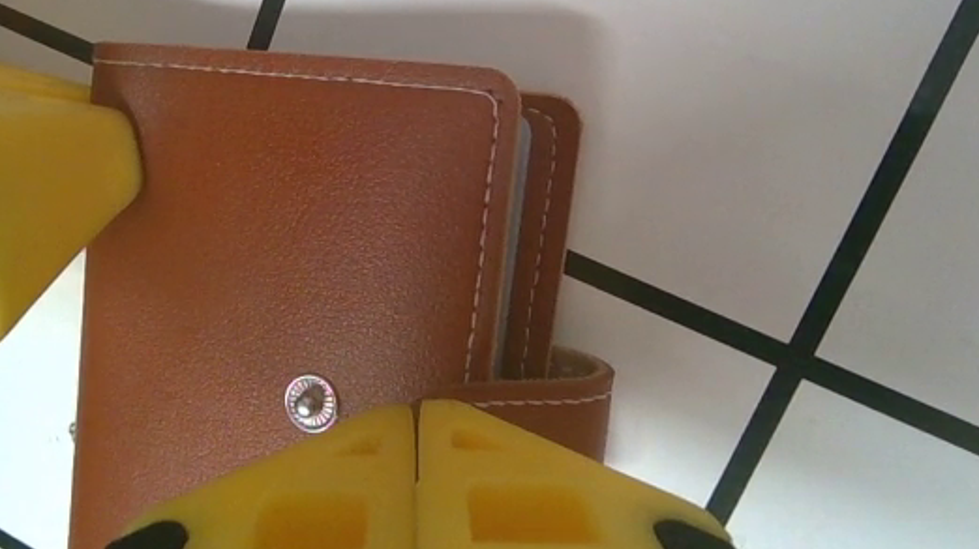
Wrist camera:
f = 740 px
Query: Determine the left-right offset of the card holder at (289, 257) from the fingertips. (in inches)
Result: Left 0.7 in
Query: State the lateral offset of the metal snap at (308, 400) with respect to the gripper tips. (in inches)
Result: Left 0.6 in
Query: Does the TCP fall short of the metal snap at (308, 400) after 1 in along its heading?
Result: No
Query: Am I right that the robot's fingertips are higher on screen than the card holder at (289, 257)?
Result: No
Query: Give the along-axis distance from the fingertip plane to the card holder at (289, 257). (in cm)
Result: 2.4 cm
